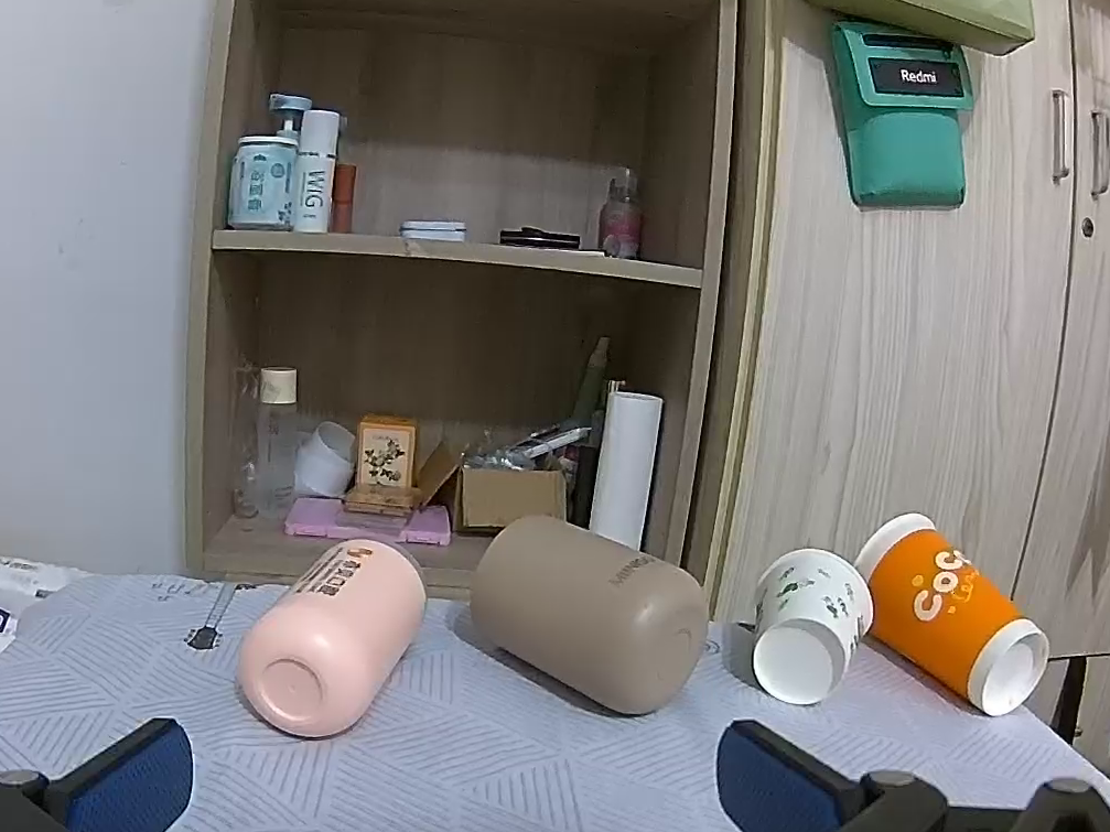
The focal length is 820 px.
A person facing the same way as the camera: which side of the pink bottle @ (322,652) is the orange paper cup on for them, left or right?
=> Right.
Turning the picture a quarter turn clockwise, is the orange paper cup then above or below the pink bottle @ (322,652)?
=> Below.
